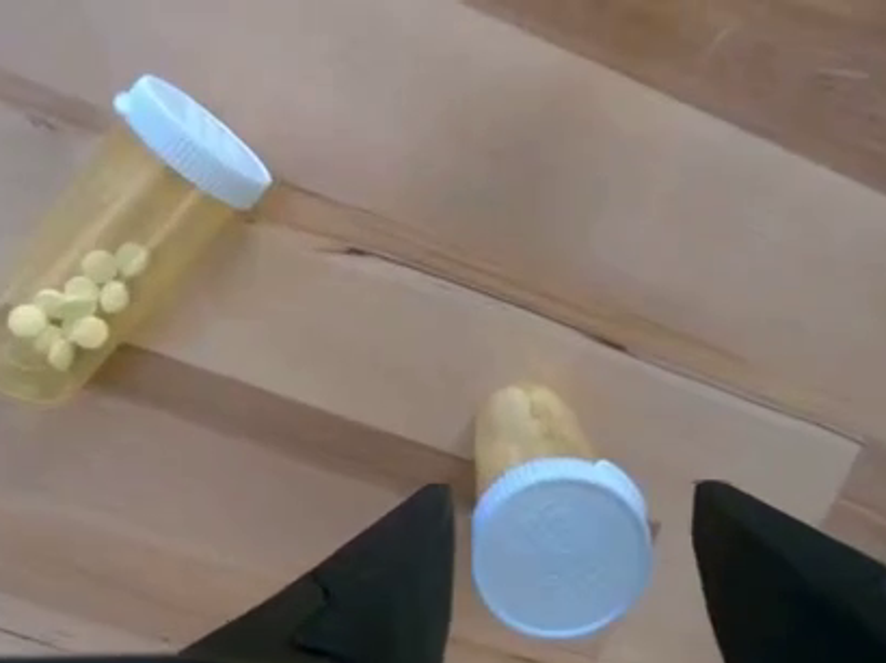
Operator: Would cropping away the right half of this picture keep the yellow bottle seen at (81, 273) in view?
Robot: yes
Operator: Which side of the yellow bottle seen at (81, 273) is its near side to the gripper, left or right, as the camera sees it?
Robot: right
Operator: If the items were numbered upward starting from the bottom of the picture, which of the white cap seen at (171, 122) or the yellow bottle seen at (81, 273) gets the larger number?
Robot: the white cap
